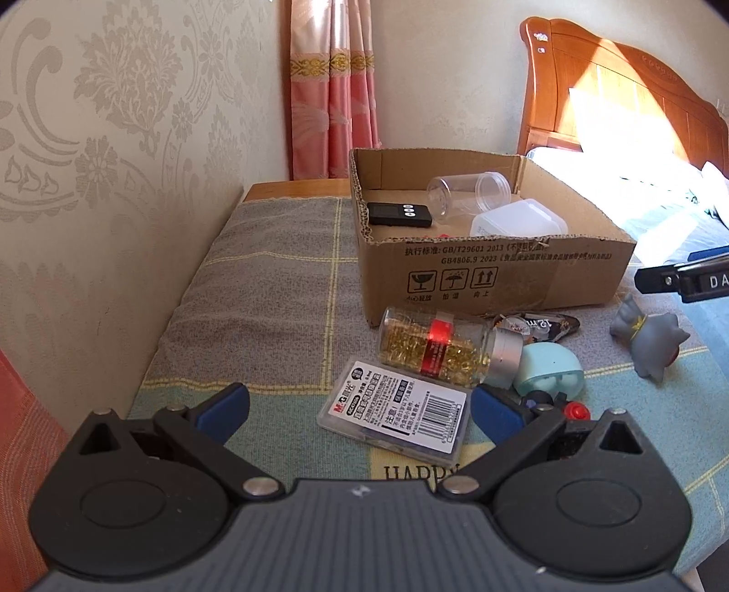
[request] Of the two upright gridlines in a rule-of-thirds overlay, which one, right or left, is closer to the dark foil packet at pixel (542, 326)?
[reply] right
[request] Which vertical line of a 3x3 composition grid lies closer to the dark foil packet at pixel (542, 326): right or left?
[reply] right
